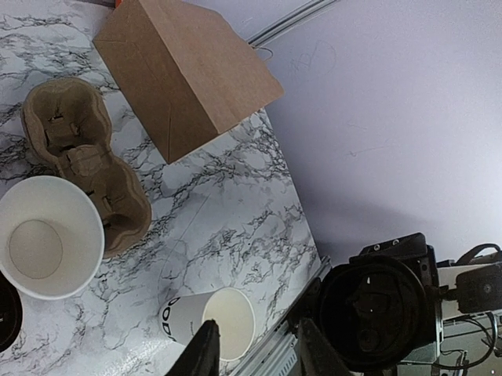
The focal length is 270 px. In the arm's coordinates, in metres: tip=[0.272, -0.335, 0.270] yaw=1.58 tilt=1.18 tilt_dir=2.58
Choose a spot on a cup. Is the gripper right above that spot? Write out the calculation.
Cup: pixel (51, 227)
Where the gripper would land: (77, 304)
Offset right in the picture ≈ -0.049 m
Offset up in the picture ≈ 0.075 m
Picture right, in the arm's axes = (cos(yaw), sin(yaw)) = (cos(1.58), sin(1.58)) = (-0.009, 1.000)
Picture up, in the arm's axes = (-sin(yaw), cos(yaw)) = (-1.000, -0.009)
Move = offset right * picture right + offset up * picture up = -0.049 * (-0.009, 1.000) + 0.075 * (-1.000, -0.009) = (-0.075, -0.050) m
New position = tip + move = (0.272, -0.335) + (-0.075, -0.050) = (0.197, -0.385) m
Length of the move = sqrt((-0.075)^2 + (-0.050)^2) = 0.090 m
Lined up (within 0.02 m)? 0.090 >= 0.02, so no
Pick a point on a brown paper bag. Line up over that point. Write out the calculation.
Brown paper bag: pixel (190, 78)
Where the gripper would land: (77, 304)
Offset right in the picture ≈ 0.041 m
Offset up in the picture ≈ 0.292 m
Picture right, in the arm's axes = (cos(yaw), sin(yaw)) = (cos(1.58), sin(1.58)) = (-0.009, 1.000)
Picture up, in the arm's axes = (-sin(yaw), cos(yaw)) = (-1.000, -0.009)
Move = offset right * picture right + offset up * picture up = 0.041 * (-0.009, 1.000) + 0.292 * (-1.000, -0.009) = (-0.292, 0.038) m
New position = tip + move = (0.272, -0.335) + (-0.292, 0.038) = (-0.020, -0.297) m
Length of the move = sqrt((-0.292)^2 + 0.038^2) = 0.294 m
Lined up already (within 0.02 m)? 0.294 >= 0.02, so no
